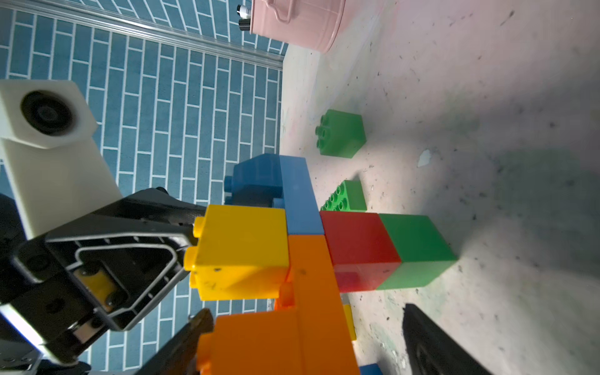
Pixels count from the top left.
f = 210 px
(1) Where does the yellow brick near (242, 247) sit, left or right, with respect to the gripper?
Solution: Left.
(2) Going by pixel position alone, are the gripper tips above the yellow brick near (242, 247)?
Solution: No.
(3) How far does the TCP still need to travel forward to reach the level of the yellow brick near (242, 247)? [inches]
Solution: 0.4 inches.
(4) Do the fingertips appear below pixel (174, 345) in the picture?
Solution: No.
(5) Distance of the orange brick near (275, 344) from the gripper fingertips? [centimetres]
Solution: 3.1 centimetres.
